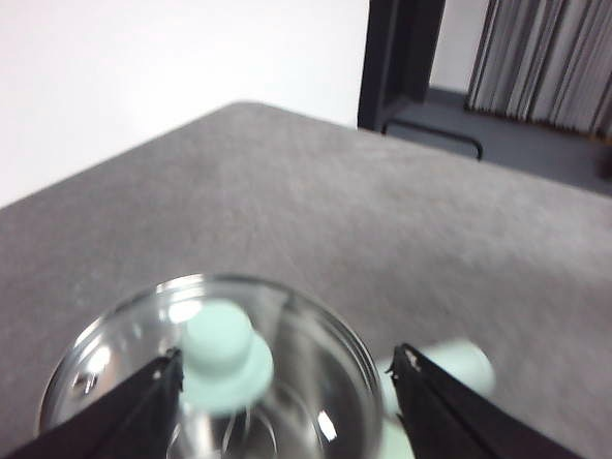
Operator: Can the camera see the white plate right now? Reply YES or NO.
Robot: NO.
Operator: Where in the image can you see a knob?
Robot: <222, 346>
